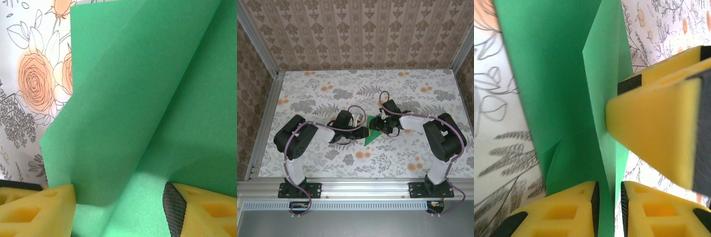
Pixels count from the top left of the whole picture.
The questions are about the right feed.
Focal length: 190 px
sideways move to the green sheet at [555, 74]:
26 millimetres to the left
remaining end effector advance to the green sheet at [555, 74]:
21 millimetres
